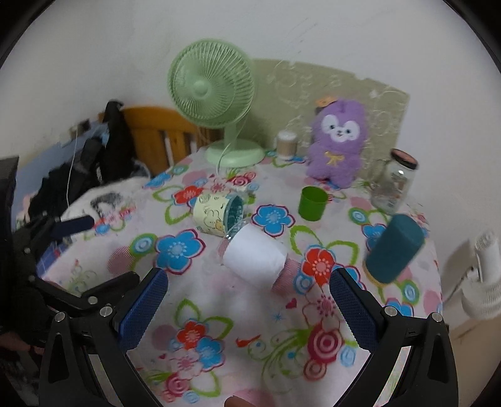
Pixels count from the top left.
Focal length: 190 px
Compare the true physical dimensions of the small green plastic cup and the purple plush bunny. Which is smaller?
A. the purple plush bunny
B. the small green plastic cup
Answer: B. the small green plastic cup
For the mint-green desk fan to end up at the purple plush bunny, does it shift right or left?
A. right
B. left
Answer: A. right
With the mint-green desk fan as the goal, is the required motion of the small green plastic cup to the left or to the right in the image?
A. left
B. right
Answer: A. left
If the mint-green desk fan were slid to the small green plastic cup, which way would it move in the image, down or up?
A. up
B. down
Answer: B. down
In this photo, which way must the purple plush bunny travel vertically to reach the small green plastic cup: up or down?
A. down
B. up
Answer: A. down
